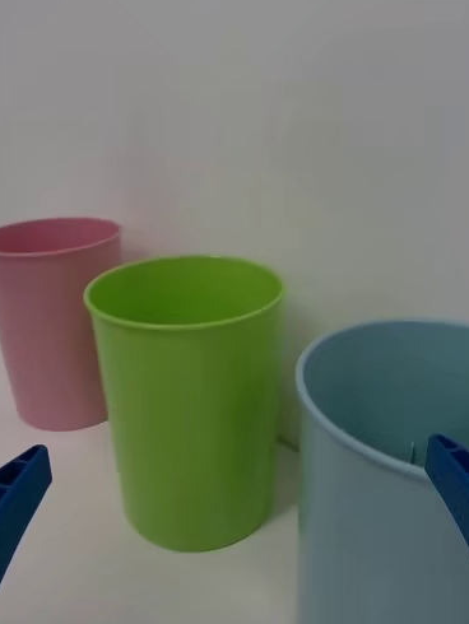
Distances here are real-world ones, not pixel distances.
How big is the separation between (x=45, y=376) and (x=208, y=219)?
0.256 m

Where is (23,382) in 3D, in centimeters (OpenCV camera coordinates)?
(-24.5, 8.2, 58.1)

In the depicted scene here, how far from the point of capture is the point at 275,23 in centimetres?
42.8

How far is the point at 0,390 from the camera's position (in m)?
0.680

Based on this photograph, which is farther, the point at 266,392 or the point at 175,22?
the point at 175,22

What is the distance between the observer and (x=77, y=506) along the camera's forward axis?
0.486 metres

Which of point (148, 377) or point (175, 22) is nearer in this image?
point (148, 377)

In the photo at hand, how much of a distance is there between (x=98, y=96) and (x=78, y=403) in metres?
0.380

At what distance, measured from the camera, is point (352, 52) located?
0.391 meters

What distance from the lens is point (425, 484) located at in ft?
0.677

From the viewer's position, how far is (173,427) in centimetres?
38.2

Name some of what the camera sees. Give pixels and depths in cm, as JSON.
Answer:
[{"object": "light blue bin", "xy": [408, 501], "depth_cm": 21.5}]

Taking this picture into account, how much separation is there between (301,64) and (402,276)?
0.199 meters

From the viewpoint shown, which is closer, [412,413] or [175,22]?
[412,413]

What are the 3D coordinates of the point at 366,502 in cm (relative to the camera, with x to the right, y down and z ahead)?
(6.1, 8.8, 23.1)

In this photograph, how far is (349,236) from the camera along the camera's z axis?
1.443ft

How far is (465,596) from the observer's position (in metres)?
0.227

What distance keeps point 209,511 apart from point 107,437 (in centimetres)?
21.2
